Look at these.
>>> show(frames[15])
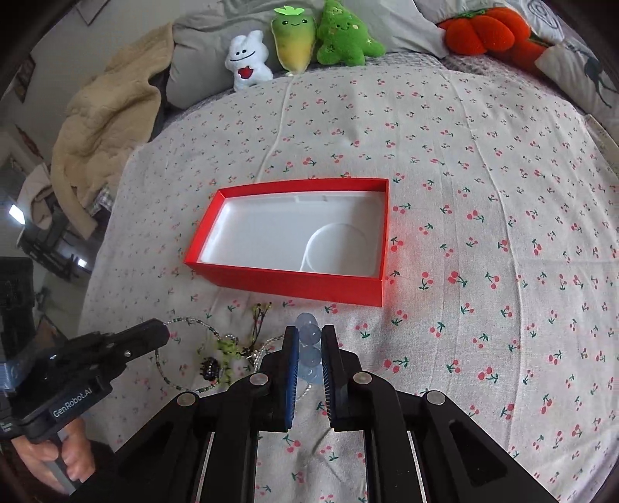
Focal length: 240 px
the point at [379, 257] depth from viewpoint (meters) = 0.168
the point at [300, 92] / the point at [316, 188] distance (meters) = 0.274
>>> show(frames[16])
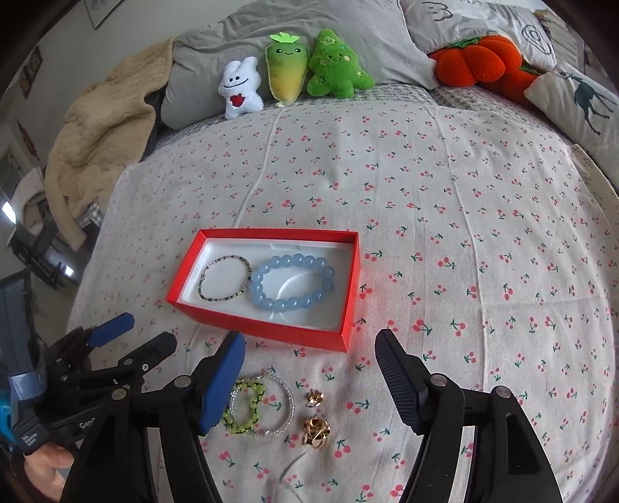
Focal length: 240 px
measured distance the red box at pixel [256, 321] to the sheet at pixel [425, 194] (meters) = 0.257
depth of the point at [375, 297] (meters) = 0.224
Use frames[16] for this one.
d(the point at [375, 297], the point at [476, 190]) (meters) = 0.221
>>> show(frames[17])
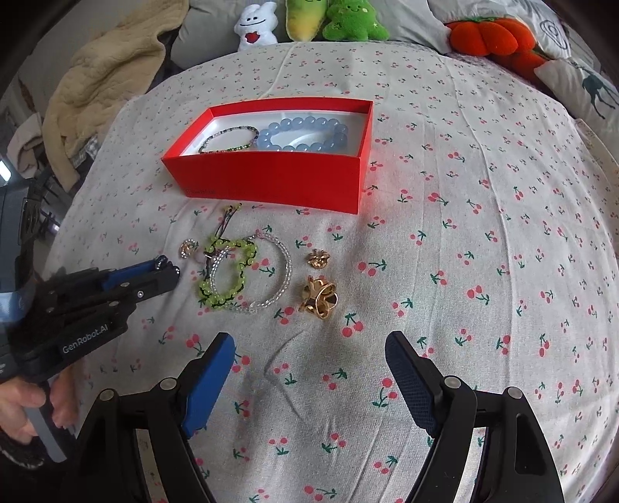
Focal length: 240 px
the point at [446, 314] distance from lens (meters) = 0.136
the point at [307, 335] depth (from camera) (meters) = 0.143
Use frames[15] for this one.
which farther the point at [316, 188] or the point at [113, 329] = point at [113, 329]
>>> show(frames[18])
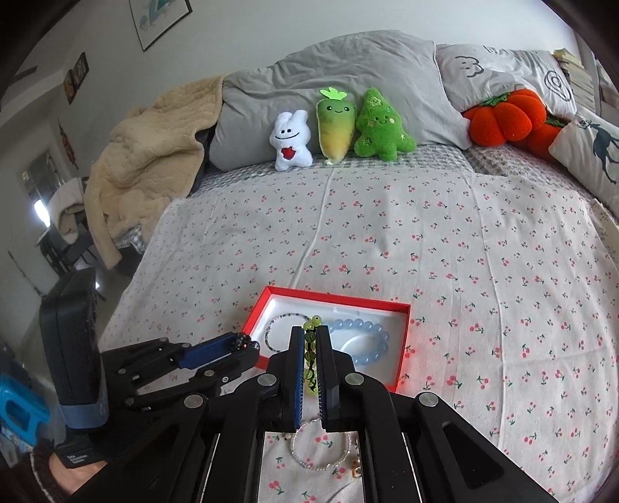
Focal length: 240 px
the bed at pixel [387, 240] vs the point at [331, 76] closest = bed at pixel [387, 240]
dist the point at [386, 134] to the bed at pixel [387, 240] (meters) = 0.336
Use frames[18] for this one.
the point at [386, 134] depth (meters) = 0.507
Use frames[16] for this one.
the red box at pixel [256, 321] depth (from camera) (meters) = 0.182
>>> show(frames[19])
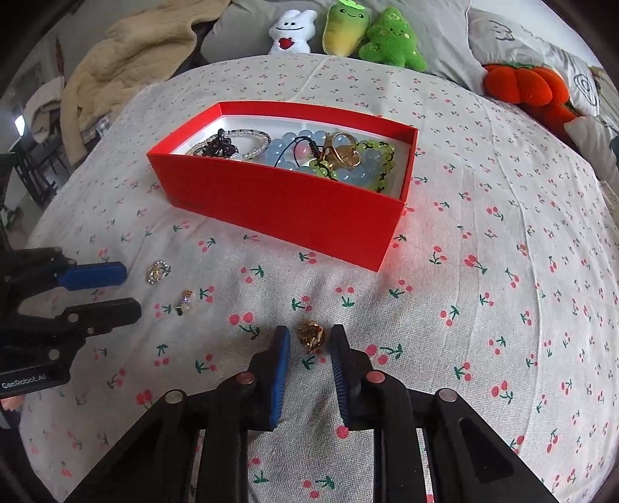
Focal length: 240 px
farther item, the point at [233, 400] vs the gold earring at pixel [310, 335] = gold earring at pixel [310, 335]
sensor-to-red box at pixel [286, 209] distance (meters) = 0.126
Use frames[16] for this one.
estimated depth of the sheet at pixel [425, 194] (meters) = 0.274
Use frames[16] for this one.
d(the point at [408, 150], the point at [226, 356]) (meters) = 0.359
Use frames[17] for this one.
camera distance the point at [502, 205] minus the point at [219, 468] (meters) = 0.058
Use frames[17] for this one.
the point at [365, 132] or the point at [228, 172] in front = point at [365, 132]
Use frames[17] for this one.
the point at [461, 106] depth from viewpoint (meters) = 0.235
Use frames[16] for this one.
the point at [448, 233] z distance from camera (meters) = 0.231
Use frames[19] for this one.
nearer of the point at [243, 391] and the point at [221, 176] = point at [243, 391]
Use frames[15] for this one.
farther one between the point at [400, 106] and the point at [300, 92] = point at [300, 92]
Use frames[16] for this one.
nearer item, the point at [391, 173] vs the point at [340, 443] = point at [340, 443]
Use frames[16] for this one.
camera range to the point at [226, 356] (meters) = 0.093
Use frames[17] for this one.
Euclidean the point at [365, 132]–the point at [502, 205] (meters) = 0.143
